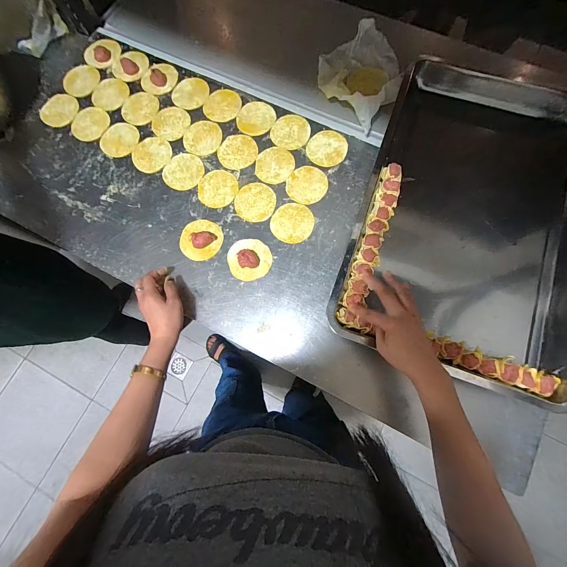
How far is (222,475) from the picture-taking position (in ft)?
0.684

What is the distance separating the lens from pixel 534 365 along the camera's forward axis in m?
0.471

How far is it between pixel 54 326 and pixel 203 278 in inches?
22.87

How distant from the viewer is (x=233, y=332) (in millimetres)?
506

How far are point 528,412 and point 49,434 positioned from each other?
1.809 m

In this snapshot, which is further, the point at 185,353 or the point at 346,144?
the point at 185,353

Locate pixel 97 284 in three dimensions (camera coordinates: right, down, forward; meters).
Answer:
(-0.587, 0.004, 0.886)

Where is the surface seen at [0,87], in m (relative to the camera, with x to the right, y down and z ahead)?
(-0.577, -0.399, 0.571)

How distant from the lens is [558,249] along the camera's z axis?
1.675 feet

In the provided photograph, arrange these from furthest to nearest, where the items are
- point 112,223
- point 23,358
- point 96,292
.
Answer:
point 23,358 → point 96,292 → point 112,223

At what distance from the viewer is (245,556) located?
0.541 ft

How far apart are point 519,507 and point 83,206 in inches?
77.89

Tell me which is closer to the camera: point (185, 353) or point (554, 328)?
point (554, 328)

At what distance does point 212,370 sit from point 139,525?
1.169m

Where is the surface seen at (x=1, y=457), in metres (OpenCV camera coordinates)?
(-1.310, 0.810, 1.303)

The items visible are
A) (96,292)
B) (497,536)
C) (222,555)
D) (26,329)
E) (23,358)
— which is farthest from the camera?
(23,358)

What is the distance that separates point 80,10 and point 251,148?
50.4 centimetres

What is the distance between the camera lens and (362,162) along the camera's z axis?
575 millimetres

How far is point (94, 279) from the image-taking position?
877 millimetres

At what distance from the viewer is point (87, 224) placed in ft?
1.843

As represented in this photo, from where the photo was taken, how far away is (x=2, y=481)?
1.285 m

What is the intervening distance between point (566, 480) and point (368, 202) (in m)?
1.569

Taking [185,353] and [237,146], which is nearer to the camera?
[237,146]
